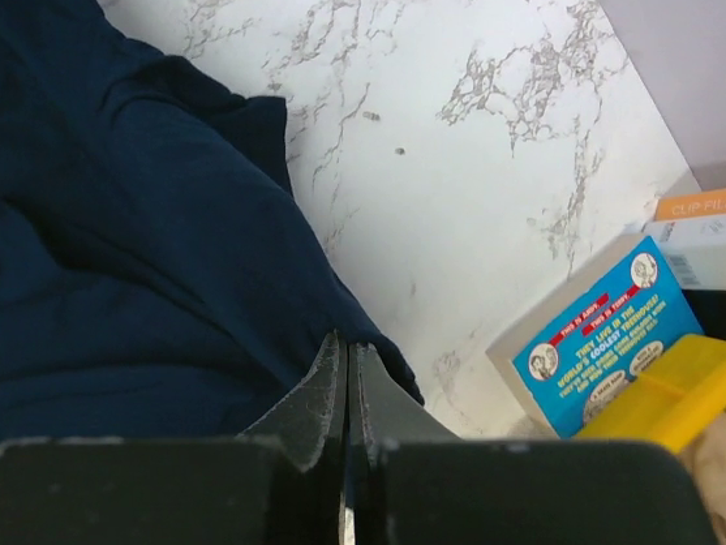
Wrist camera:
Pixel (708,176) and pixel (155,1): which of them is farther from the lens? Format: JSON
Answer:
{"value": "pixel (708,176)"}
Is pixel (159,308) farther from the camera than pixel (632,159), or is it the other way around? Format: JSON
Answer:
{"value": "pixel (632,159)"}
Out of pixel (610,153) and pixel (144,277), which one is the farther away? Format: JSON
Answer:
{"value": "pixel (610,153)"}
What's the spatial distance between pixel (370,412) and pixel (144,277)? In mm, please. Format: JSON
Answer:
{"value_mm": 207}
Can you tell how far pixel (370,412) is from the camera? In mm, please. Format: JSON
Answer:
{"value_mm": 90}
